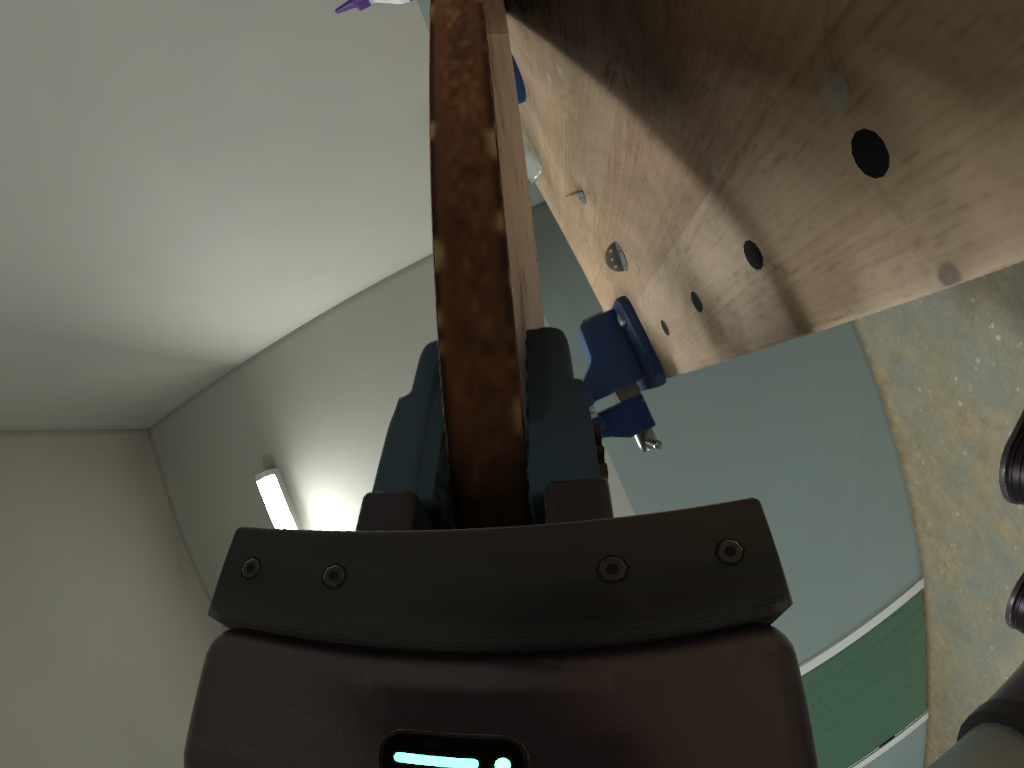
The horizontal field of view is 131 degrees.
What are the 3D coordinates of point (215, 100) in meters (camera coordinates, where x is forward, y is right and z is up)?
(0.460, -0.436, 0.417)

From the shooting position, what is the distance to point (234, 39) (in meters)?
0.38

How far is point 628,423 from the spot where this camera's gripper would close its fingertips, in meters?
0.49

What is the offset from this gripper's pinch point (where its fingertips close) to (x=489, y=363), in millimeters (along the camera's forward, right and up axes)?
(-39, -2, 4)

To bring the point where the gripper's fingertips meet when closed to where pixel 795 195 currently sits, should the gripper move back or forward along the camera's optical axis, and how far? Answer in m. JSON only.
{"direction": "forward", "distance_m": 0.032}

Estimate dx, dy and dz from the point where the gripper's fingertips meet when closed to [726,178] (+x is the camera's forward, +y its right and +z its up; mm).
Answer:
(82, 123, 116)

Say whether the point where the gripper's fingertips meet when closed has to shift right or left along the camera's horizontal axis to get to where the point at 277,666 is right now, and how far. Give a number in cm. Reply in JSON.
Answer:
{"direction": "left", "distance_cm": 3.2}

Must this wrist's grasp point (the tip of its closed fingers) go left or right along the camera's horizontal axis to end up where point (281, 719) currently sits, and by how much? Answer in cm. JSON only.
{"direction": "left", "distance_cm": 3.0}

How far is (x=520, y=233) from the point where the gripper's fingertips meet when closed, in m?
0.06

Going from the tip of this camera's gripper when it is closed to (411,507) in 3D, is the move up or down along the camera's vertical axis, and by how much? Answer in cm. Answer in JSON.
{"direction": "down", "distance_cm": 2.3}

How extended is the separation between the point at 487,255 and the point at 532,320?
0.07 metres

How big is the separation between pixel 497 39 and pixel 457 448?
0.548 ft

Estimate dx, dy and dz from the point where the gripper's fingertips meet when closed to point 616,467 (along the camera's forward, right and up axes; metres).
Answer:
(1.107, 0.302, -0.239)

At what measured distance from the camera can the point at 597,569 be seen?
5.9 cm

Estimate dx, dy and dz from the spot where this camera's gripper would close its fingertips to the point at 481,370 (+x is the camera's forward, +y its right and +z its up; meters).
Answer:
(-0.039, -0.004, 0.003)

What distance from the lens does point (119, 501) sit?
3.788 feet

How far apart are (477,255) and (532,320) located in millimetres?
76

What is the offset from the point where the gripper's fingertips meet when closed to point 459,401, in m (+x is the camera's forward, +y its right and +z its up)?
(-0.038, -0.008, -0.004)

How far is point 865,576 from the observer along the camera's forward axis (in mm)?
1110

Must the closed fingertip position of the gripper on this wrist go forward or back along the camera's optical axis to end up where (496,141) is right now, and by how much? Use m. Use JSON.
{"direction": "back", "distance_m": 0.035}
